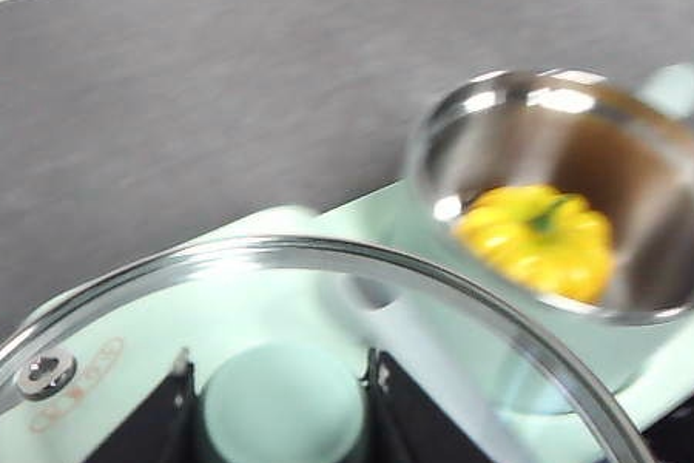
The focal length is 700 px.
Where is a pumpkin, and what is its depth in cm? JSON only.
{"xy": [537, 241], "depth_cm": 35.5}
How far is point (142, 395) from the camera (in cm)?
16.3
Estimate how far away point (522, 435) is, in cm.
16.7
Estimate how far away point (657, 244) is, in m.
0.38
